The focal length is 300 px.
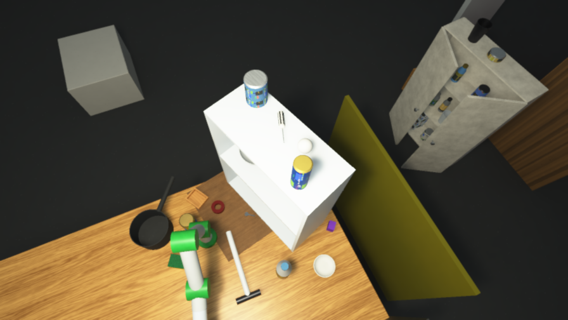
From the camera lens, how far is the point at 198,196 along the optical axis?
5.015 ft

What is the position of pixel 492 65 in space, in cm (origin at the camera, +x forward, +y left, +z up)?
(164.3, -112.5, 51.2)

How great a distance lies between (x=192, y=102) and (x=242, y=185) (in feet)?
4.105

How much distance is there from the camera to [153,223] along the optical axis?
4.793 ft

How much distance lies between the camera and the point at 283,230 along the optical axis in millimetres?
1462

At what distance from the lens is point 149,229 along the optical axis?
1448mm

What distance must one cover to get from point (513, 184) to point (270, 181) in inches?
82.22

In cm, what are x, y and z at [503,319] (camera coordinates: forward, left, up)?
(189.3, -136.3, -98.8)

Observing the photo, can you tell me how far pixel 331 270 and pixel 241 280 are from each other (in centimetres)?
41.2

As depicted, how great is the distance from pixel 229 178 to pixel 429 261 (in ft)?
3.221

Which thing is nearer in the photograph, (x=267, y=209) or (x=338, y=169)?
(x=338, y=169)

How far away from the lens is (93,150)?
2280 millimetres

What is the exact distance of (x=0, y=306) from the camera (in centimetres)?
128.6

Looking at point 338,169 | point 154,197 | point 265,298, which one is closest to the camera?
point 338,169

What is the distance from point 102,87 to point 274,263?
71.91 inches

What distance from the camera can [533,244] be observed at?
6.917 ft

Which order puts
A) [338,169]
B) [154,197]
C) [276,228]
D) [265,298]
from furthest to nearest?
[154,197] > [276,228] > [265,298] > [338,169]

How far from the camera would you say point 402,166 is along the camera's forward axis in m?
2.295

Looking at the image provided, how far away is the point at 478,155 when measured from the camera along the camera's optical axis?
7.870 ft

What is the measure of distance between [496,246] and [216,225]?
1.912 meters

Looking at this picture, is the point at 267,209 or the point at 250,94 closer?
the point at 250,94

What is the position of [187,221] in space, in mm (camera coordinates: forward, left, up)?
(1355, 431, -272)

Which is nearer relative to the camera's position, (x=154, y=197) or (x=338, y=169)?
(x=338, y=169)
